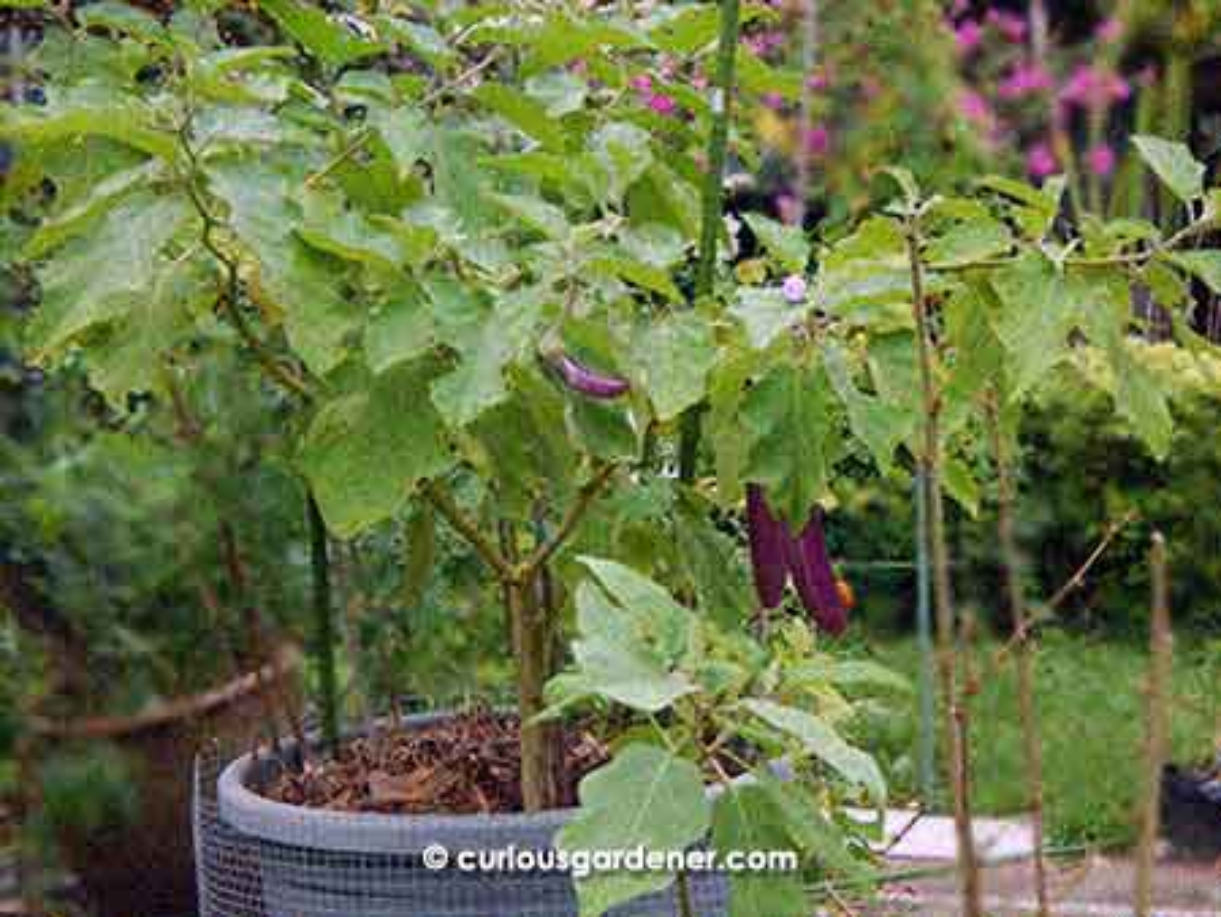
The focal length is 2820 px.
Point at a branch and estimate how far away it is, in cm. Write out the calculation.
Location: (234, 278)
Endpoints: (180, 128), (294, 394)
Apparent span = sqrt((294 - 180)^2 + (394 - 128)^2) = 289 px
True span: about 27.1 cm
Distance from the camera = focal length * true span / apparent span = 2820 * 27.1 / 289 = 264.4 cm
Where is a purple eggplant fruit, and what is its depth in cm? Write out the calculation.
Location: (815, 576)
Endpoints: (809, 514), (831, 633)
Apparent span = sqrt((831 - 809)^2 + (633 - 514)^2) = 121 px
True span: about 11.0 cm
Distance from the camera = focal length * true span / apparent span = 2820 * 11.0 / 121 = 256.4 cm
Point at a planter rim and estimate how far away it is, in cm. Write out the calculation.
Location: (373, 823)
Endpoints: (221, 809), (563, 826)
Apparent span = sqrt((563 - 221)^2 + (826 - 809)^2) = 342 px
True span: about 31.4 cm
Distance from the camera = focal length * true span / apparent span = 2820 * 31.4 / 342 = 258.9 cm
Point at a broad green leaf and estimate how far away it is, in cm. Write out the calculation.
Location: (288, 261)
Endpoints: (237, 161), (340, 362)
Apparent span = sqrt((340 - 237)^2 + (362 - 161)^2) = 226 px
True span: about 19.0 cm
Distance from the camera = focal length * true span / apparent span = 2820 * 19.0 / 226 = 237.1 cm
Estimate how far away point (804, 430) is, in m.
2.37
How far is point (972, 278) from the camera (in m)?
2.47
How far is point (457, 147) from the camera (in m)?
2.52
